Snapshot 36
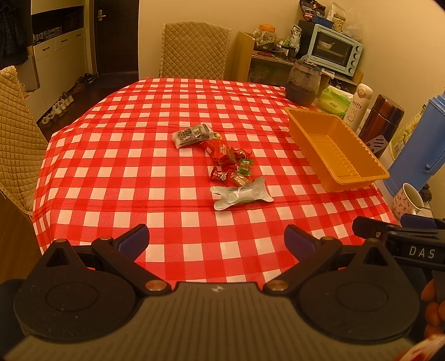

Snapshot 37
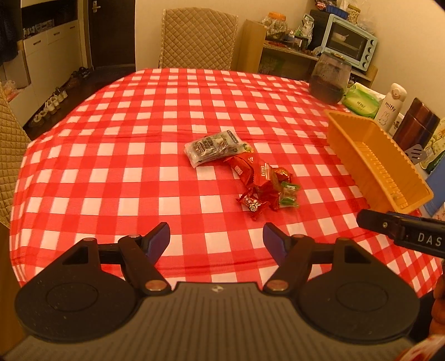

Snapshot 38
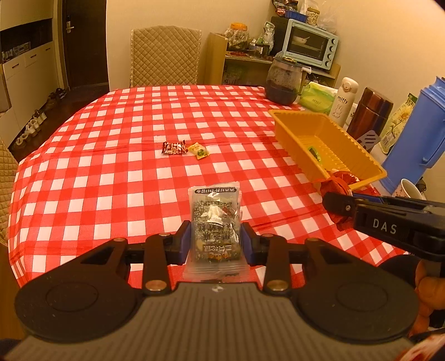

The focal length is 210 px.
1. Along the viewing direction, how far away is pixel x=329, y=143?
Looks like 0.518 metres.
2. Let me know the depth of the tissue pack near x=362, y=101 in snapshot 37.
Depth: 0.571 metres.
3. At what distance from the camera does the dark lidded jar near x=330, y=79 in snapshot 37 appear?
Roughly 0.524 metres.
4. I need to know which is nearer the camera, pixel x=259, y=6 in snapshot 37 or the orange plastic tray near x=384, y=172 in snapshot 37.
The orange plastic tray near x=384, y=172 in snapshot 37 is nearer the lens.
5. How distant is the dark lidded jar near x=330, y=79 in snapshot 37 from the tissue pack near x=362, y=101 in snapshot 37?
It comes to 0.175 metres.
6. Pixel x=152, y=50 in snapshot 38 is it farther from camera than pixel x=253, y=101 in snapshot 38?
Yes.
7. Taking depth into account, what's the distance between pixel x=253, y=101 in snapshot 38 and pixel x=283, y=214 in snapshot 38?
~0.453 metres
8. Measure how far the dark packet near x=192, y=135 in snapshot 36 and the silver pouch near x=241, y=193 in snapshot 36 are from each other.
That's roughly 0.176 metres.
